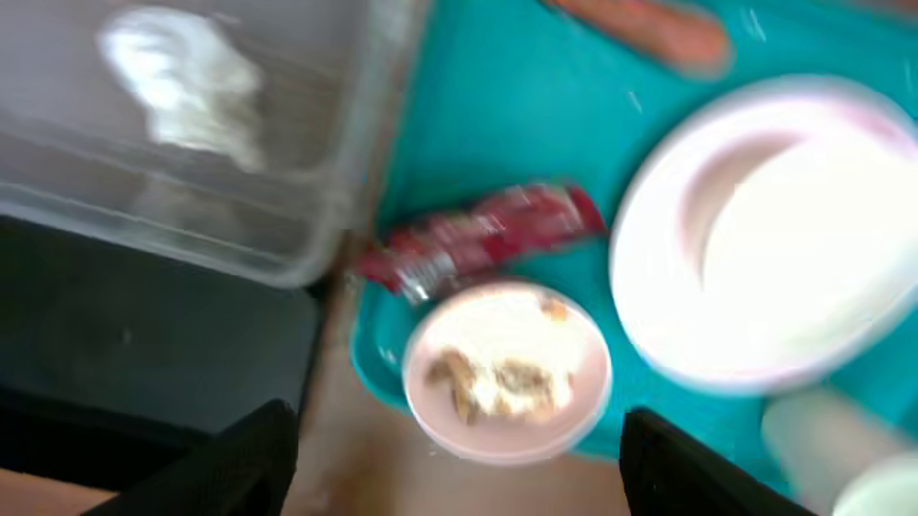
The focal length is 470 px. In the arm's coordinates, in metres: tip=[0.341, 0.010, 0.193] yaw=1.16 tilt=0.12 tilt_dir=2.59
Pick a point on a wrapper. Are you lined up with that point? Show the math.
Wrapper: at (481, 245)
Going straight down, the gripper lands at: (454, 220)
Error right in the picture ≈ 0.016 m
Error up in the picture ≈ -0.016 m
Picture right, in the arm's axes = (cos(yaw), sin(yaw)) = (cos(1.16), sin(1.16)) = (0.399, 0.917)
Picture up, in the arm's axes = (-sin(yaw), cos(yaw)) = (-0.917, 0.399)
Move = error right · picture right + error up · picture up = 0.016 · (0.399, 0.917) + (-0.016) · (-0.917, 0.399) = (0.021, 0.008) m
Goal = tip + move = (0.341, 0.010) + (0.021, 0.008) = (0.362, 0.018) m
Length of the move = √(0.021² + 0.008²) = 0.022 m
Lined up (within 0.02 m)? 0.022 ≥ 0.02, so no
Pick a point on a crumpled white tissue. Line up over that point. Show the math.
Crumpled white tissue: at (181, 79)
Going straight down, the gripper lands at: (454, 220)
Error right in the picture ≈ -0.129 m
Error up in the picture ≈ 0.069 m
Picture right, in the arm's axes = (cos(yaw), sin(yaw)) = (cos(1.16), sin(1.16)) = (0.399, 0.917)
Picture up, in the arm's axes = (-sin(yaw), cos(yaw)) = (-0.917, 0.399)
Move = error right · picture right + error up · picture up = -0.129 · (0.399, 0.917) + 0.069 · (-0.917, 0.399) = (-0.115, -0.091) m
Goal = tip + move = (0.341, 0.010) + (-0.115, -0.091) = (0.226, -0.081) m
Length of the move = √((-0.115)² + (-0.091)²) = 0.147 m
Already lined up (within 0.02 m)? 0.147 ≥ 0.02, so no
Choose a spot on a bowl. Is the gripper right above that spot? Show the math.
Bowl: at (505, 374)
Going straight down, the gripper lands at: (454, 220)
Error right in the picture ≈ 0.034 m
Error up in the picture ≈ -0.103 m
Picture right, in the arm's axes = (cos(yaw), sin(yaw)) = (cos(1.16), sin(1.16)) = (0.399, 0.917)
Picture up, in the arm's axes = (-sin(yaw), cos(yaw)) = (-0.917, 0.399)
Move = error right · picture right + error up · picture up = 0.034 · (0.399, 0.917) + (-0.103) · (-0.917, 0.399) = (0.108, -0.010) m
Goal = tip + move = (0.341, 0.010) + (0.108, -0.010) = (0.449, 0.000) m
Length of the move = √(0.108² + (-0.010)²) = 0.108 m
Lined up (within 0.02 m)? 0.108 ≥ 0.02, so no
